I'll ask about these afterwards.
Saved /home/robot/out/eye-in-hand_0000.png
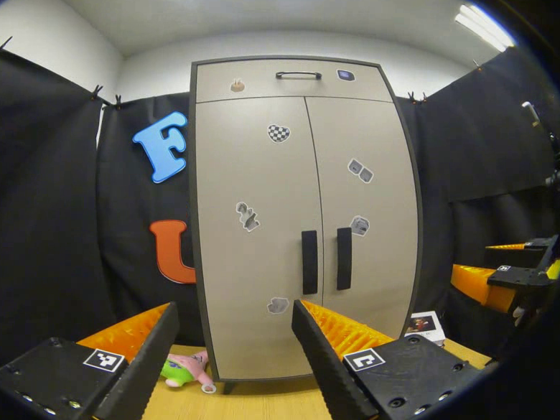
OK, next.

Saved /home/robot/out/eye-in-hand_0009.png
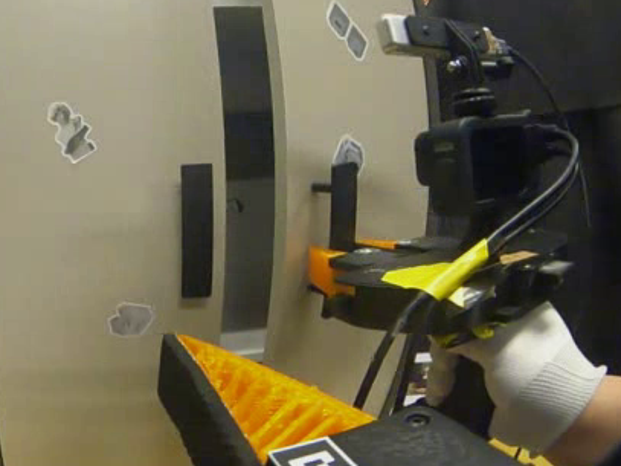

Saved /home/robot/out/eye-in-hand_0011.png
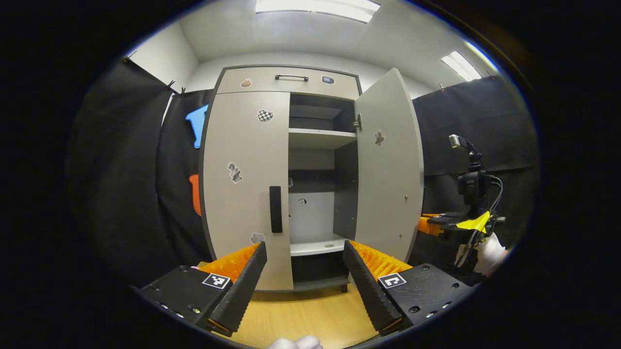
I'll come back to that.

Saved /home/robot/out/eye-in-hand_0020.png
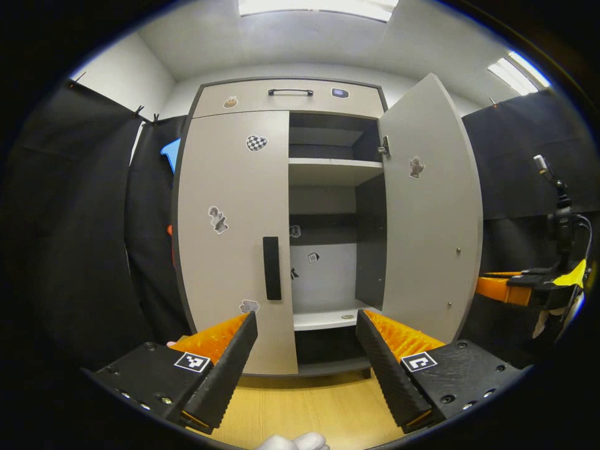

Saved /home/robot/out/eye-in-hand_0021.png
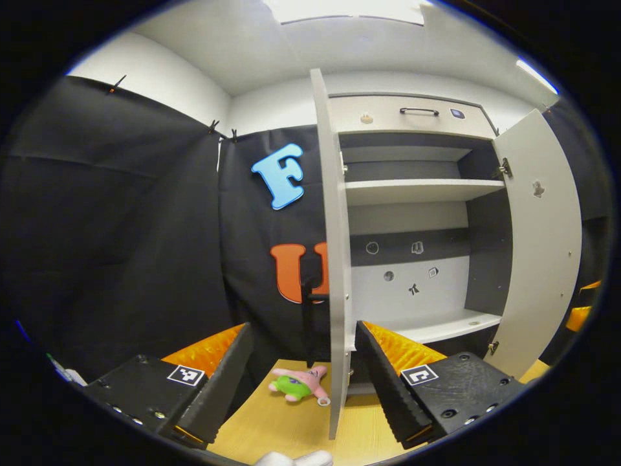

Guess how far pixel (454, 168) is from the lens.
Maybe 62.5 cm.

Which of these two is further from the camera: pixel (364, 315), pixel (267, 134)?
Pixel (267, 134) lies farther out.

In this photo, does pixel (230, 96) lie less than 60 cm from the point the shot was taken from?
no

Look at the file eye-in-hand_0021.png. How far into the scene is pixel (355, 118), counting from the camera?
About 42.8 cm.

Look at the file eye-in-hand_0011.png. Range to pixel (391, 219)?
About 32.5 cm from the camera.

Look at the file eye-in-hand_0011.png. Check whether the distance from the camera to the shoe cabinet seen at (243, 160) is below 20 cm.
no

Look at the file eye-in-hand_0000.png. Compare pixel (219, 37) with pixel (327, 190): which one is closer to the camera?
It looks like pixel (327, 190) is nearer.

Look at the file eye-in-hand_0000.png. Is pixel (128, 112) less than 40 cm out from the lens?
no

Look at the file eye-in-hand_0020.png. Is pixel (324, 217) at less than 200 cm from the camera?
yes

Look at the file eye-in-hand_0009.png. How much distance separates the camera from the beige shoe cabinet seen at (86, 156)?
Somewhere near 42.1 cm.

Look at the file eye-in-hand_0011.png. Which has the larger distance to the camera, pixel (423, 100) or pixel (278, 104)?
The more distant is pixel (423, 100).

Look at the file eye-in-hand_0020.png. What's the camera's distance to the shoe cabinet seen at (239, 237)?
40.1 cm, roughly.

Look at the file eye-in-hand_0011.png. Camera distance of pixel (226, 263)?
The depth is 9.3 cm.

